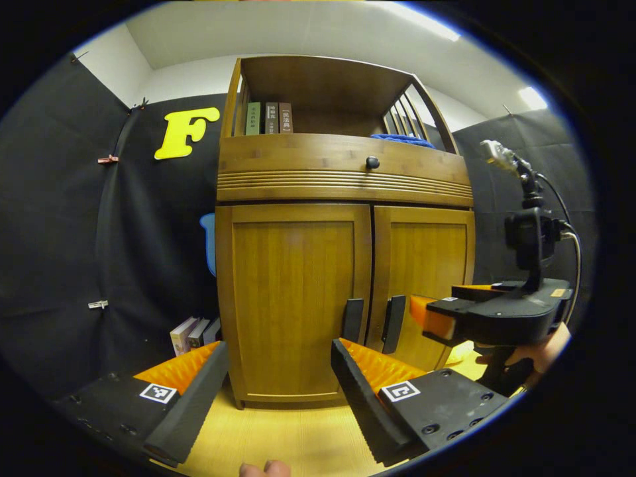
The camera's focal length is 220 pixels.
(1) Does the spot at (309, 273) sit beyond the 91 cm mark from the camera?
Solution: no
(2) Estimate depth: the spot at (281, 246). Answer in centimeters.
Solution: The spot at (281, 246) sits about 36.2 cm away.
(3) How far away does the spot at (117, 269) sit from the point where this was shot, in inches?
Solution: Somewhere near 22.5 in.
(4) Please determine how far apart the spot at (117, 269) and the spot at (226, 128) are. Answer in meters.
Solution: That's roughly 0.783 m.
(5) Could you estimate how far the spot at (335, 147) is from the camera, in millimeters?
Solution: I'd estimate 381 mm.
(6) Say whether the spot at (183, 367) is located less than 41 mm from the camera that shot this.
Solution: no
